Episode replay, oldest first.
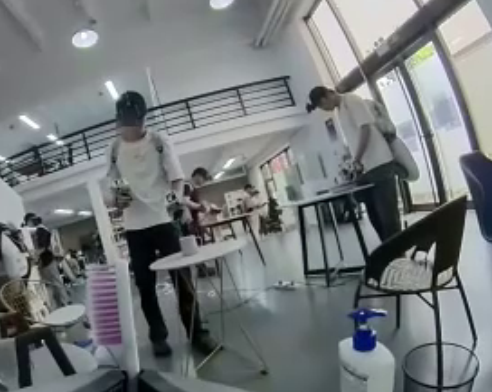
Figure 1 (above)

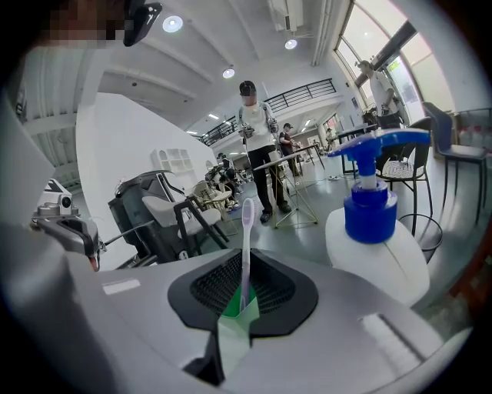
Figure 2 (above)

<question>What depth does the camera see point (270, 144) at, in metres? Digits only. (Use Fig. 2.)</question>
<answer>1.38</answer>
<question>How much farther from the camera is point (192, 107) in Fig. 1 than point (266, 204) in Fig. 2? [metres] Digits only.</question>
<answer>4.87</answer>
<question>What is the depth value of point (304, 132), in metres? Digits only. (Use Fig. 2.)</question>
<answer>6.37</answer>
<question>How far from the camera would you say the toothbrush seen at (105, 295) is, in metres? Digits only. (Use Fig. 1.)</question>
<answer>0.09</answer>
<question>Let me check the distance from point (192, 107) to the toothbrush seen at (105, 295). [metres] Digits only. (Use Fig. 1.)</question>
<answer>6.78</answer>
